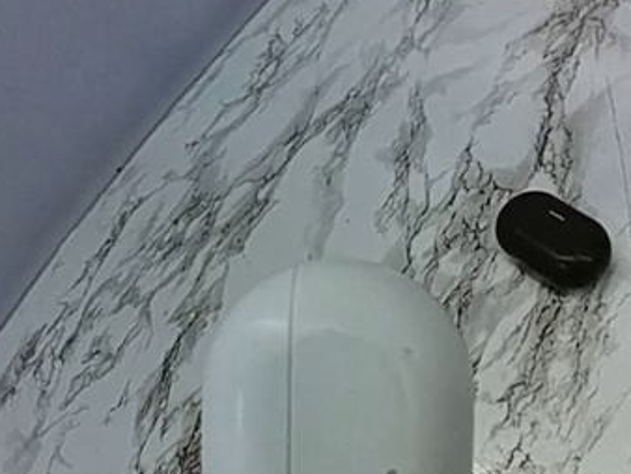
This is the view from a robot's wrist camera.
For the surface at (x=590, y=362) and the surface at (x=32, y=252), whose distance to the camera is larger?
the surface at (x=32, y=252)

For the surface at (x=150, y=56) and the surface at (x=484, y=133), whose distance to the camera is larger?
the surface at (x=150, y=56)

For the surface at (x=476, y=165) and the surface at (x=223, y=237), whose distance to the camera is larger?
the surface at (x=223, y=237)

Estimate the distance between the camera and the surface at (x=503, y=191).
35.4 cm

